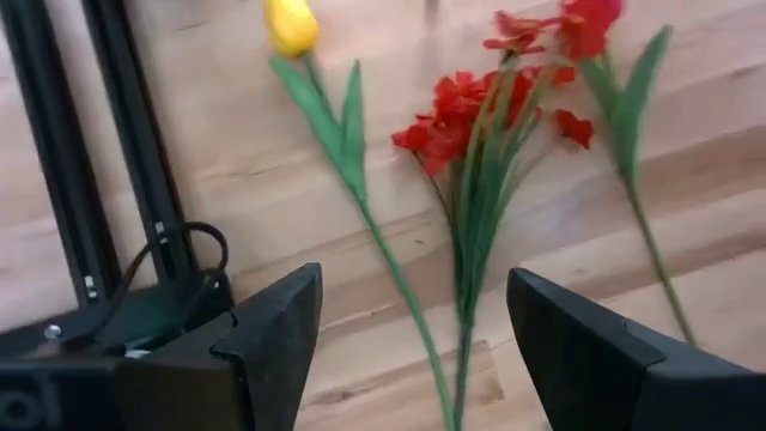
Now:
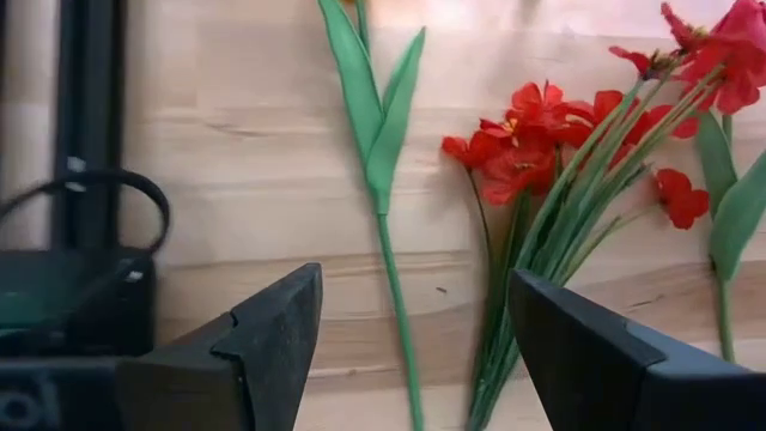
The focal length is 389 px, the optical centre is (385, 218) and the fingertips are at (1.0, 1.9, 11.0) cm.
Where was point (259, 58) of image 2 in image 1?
[249, 118]
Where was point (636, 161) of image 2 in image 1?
[528, 114]
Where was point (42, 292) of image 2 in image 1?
[165, 309]
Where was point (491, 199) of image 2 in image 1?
[434, 170]
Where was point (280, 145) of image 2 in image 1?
[281, 174]
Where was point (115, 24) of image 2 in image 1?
[153, 127]
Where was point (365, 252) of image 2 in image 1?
[359, 230]
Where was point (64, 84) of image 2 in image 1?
[135, 175]
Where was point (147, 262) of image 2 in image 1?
[221, 275]
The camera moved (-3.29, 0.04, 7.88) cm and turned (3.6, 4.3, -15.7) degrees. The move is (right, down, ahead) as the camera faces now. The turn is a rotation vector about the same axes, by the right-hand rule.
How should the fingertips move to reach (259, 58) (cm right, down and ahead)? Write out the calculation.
Same point in image 1: (249, 118)
Lens distortion: small
Corrected for the turn = (249, 118) rotated by (-3.6, -4.3, 15.7) degrees = (248, 104)
Shift in y = 104 - 58 = 46 px
Pixels from centre = 104 - 218 = -114 px
Depth = (focal length * move down - pixels from centre * move ahead) / shift = (389 * 0.04 - (-114) * 7.88) / 46 = (15.56 - (-898.32)) / 46 = 913.88 / 46 = 19.9 cm
Right of the camera = (x - centre x) * depth / focal length = (259 - 385) * 19.9 / 389 = -6.4 cm
Down from the camera = (y - centre y) * depth / focal length = (58 - 218) * 19.9 / 389 = -8.2 cm
From the fingertips = (right, down, depth) - fingertips = (-6.4, -8.2, 19.9) - (1.0, 1.9, 11.0) = (-7.4, -10.1, 8.9) cm
If I closed now, would that point be between the fingertips? no
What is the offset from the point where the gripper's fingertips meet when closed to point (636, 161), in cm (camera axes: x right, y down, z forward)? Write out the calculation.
Same point in image 1: (528, 114)
Lens distortion: small
Corrected for the turn = (528, 114) rotated by (-3.6, -4.3, 15.7) degrees = (513, 179)
Shift in x = 513 - 636 = -123 px
Pixels from centre = 513 - 385 = 128 px
Depth = (focal length * move right - pixels from centre * move ahead) / shift = (389 * (-3.29) - 128 * 7.88) / (-123) = (-1279.81 - 1008.64) / (-123) = -2288.45 / (-123) = 18.6 cm
Right of the camera = (x - centre x) * depth / focal length = (636 - 385) * 18.6 / 389 = 12.0 cm
Down from the camera = (y - centre y) * depth / focal length = (161 - 218) * 18.6 / 389 = -2.7 cm
From the fingertips = (right, down, depth) - fingertips = (12.0, -2.7, 18.6) - (1.0, 1.9, 11.0) = (11.0, -4.6, 7.6) cm
If I closed now, would that point be between the fingertips? no
